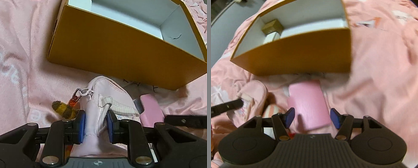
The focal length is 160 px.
### Could you estimate how much farther the spot at pixel (117, 15) is from the camera than the spot at pixel (7, 36), in meters? Number only.
0.196

### Relative to the spot at pixel (127, 48), how far back does the spot at pixel (151, 15) sit, in meters? Number only.
0.190

### What depth does the camera see the orange box at (118, 44) at, in meters? Number only.
0.208

### Has the spot at pixel (182, 48) got more than 0.2 m of space between it and the camera?
Yep

### From the camera's viewpoint, is the spot at pixel (82, 119) closer in than the spot at pixel (161, 107)?
Yep

### How much is the distance from the spot at pixel (117, 15) to the orange box at (118, 44), in meters? Number only.
0.203

